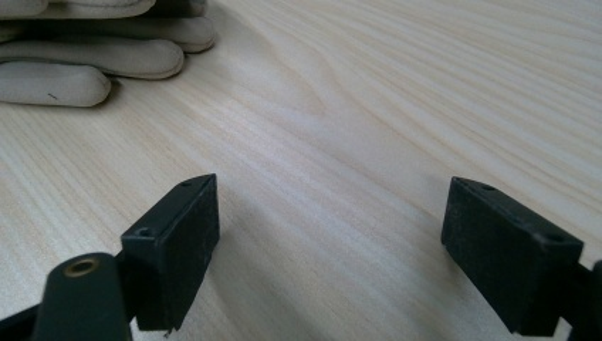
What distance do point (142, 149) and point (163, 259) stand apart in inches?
3.01

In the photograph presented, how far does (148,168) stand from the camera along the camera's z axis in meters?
0.12

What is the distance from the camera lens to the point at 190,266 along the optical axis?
7.2cm

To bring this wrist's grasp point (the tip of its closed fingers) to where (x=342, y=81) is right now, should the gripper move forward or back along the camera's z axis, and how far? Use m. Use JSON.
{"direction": "forward", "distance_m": 0.028}

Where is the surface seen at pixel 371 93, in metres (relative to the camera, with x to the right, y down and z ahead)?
(0.032, -0.034, 0.138)

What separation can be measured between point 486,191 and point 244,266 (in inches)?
2.91

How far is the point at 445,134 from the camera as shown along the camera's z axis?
0.415 feet

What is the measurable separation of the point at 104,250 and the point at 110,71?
8.2 centimetres

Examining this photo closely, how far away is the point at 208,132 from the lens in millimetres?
127

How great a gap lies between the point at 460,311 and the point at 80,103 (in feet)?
0.53

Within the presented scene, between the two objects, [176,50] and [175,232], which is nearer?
[175,232]

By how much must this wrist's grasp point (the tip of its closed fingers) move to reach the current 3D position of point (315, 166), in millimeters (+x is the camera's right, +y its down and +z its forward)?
(-3, -8, 7)

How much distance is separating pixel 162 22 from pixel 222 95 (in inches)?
1.81

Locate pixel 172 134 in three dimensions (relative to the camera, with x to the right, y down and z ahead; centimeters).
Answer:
(-5.3, -1.5, 12.7)

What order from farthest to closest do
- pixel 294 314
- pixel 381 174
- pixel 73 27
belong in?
pixel 73 27
pixel 381 174
pixel 294 314

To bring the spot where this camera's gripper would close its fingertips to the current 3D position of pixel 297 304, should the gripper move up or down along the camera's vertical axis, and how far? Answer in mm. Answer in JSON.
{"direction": "down", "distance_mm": 35}

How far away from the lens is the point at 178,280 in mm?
66

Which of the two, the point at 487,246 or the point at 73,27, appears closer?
the point at 487,246

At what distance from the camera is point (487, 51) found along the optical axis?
15.1 cm

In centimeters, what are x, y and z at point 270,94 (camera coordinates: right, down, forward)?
(-1.3, -3.4, 13.7)

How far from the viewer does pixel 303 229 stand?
0.11 metres

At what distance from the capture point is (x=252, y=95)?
13.7 cm

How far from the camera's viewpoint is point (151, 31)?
0.14 metres

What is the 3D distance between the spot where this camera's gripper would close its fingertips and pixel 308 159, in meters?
0.01

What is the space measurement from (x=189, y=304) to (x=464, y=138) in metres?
0.12

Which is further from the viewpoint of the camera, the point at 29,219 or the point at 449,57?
the point at 449,57

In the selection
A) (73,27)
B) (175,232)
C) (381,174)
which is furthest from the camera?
(73,27)
